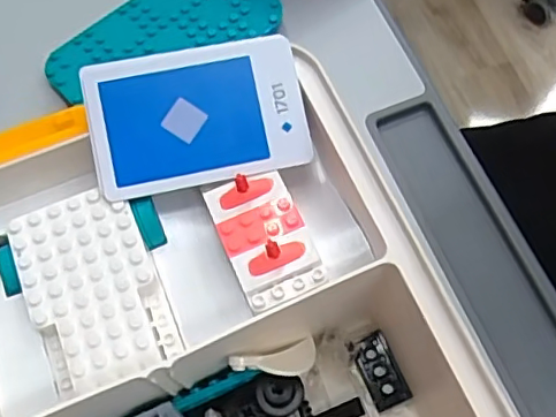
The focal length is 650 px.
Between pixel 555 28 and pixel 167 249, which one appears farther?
pixel 555 28

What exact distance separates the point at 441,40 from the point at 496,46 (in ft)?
0.397

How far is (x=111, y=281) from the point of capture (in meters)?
0.247

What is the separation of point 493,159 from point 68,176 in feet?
1.284

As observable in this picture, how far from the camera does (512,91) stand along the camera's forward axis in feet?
3.773

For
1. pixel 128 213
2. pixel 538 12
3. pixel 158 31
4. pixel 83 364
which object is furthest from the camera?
pixel 538 12

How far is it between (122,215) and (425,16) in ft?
3.481

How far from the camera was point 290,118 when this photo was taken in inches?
10.48

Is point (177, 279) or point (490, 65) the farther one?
point (490, 65)

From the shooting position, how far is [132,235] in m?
0.254

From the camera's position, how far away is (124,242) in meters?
0.253

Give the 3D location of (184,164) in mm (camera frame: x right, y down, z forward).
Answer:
(-38, -18, 262)

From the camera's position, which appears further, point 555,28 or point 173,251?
point 555,28

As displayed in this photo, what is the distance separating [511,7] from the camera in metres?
1.102

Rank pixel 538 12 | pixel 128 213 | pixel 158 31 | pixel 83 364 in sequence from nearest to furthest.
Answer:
1. pixel 83 364
2. pixel 128 213
3. pixel 158 31
4. pixel 538 12

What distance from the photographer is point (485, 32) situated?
44.08 inches

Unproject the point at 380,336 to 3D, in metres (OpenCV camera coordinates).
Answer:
(0.045, 0.057, 0.282)

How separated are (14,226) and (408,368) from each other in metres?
0.172

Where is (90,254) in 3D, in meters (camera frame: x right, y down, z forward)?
(-0.072, 0.018, 0.252)

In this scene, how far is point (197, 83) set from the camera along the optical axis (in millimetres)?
267

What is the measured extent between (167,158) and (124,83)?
35 mm

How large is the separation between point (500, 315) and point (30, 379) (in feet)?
0.732

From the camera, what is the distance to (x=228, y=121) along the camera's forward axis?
26.6cm
